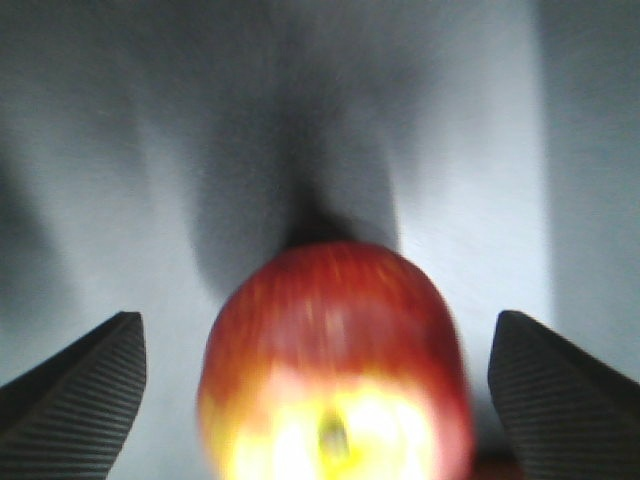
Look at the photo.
Between the point at (208, 368) and the point at (383, 125), the one that comes first in depth is the point at (208, 368).
The point at (187, 230) is at a depth of 0.17 m.
The camera is separated from the point at (410, 61) by 0.16 m.
The range from the camera to the point at (73, 127) is 0.16 m.
The depth at the point at (253, 242) is 0.17 m.
Along the camera's viewing axis, the point at (439, 63) is 0.16 m out.
The distance separating the point at (73, 127) and the point at (439, 63) is roughly 0.12 m.
